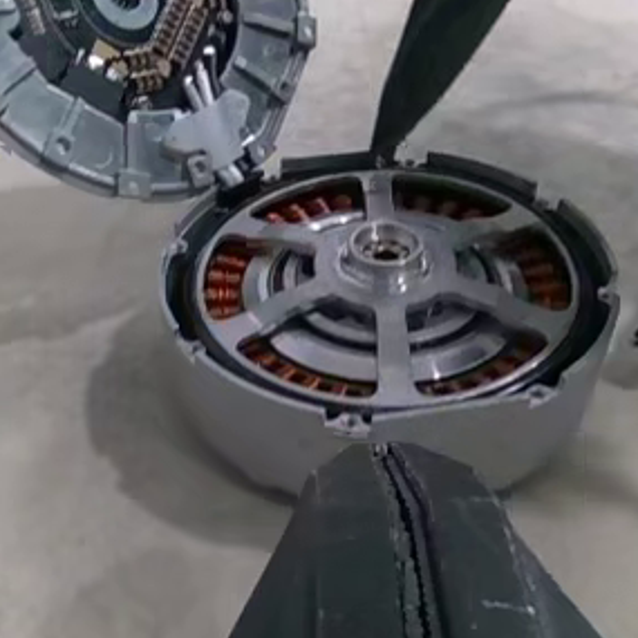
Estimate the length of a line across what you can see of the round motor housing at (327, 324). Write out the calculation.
Physical span: about 8.7 cm
Edge pixels: (172, 329), (615, 315)
Span in the image = sqrt((615 - 172)^2 + (329 - 315)^2) = 443 px
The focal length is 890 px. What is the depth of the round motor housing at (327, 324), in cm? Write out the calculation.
Distance from the camera = focal length * physical span / span in the image = 890 * 8.7 / 443 = 17.5 cm
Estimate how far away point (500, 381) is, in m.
0.16
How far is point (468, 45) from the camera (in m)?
0.20
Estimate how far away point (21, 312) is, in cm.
21.9
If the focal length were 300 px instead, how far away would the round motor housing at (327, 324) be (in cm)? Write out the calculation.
Distance from the camera = focal length * physical span / span in the image = 300 * 8.7 / 443 = 5.9 cm
